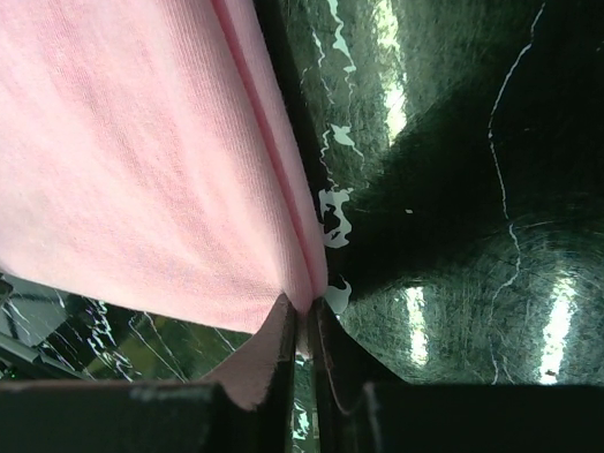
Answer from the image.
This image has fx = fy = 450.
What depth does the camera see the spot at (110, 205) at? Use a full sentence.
From the viewpoint of this photo, the spot at (110, 205) is 14.9 cm away.
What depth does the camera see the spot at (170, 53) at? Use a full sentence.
From the viewpoint of this photo, the spot at (170, 53) is 9.4 cm away.
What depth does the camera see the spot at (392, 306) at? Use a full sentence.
From the viewpoint of this photo, the spot at (392, 306) is 13.3 cm away.
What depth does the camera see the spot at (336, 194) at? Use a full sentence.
From the viewpoint of this photo, the spot at (336, 194) is 11.7 cm away.
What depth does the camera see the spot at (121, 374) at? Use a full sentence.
From the viewpoint of this photo, the spot at (121, 374) is 34.0 cm away.
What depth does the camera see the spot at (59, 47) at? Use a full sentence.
From the viewpoint of this photo, the spot at (59, 47) is 11.6 cm away.
